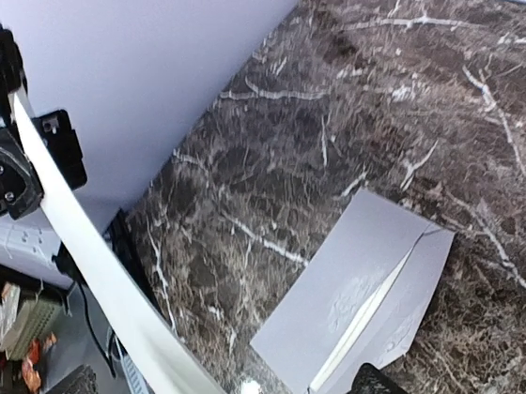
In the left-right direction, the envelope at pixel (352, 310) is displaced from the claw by 124 mm to the right.
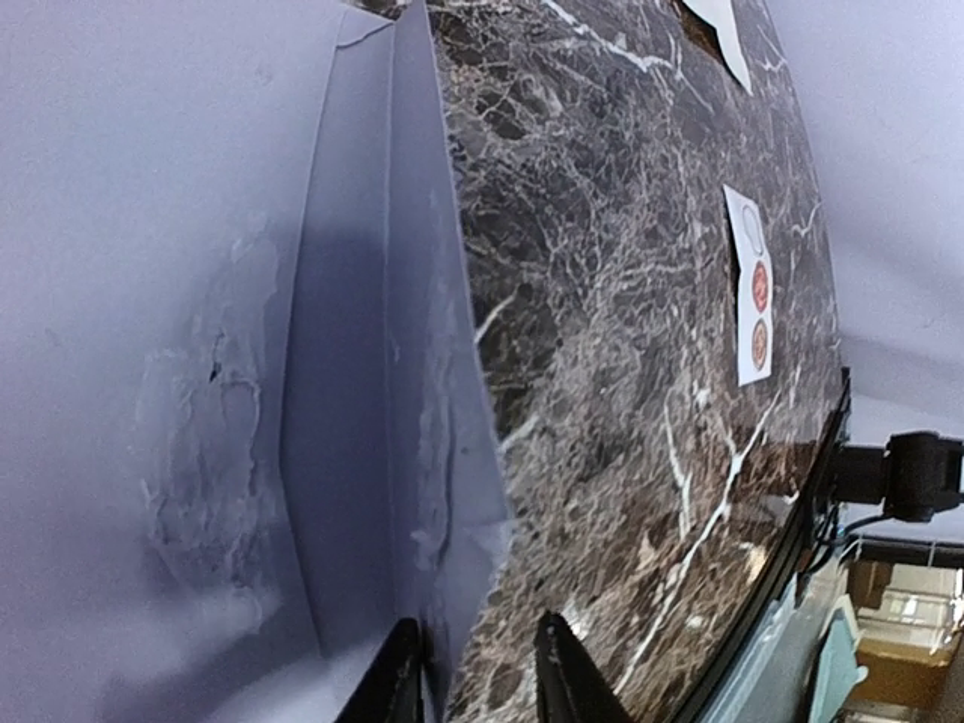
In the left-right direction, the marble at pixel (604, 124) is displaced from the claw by 48 mm to the right.
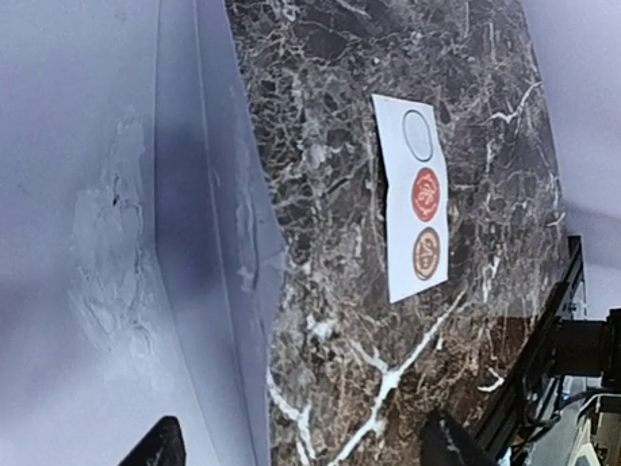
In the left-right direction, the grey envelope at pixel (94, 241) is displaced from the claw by 67 mm to the left.
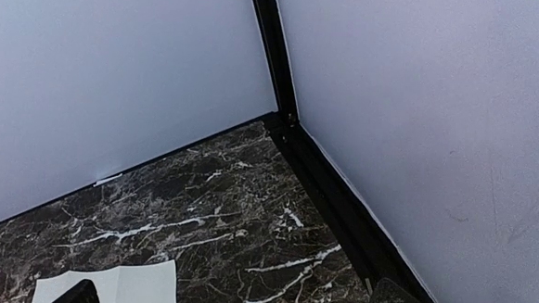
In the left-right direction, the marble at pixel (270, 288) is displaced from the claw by 41 mm to the right.
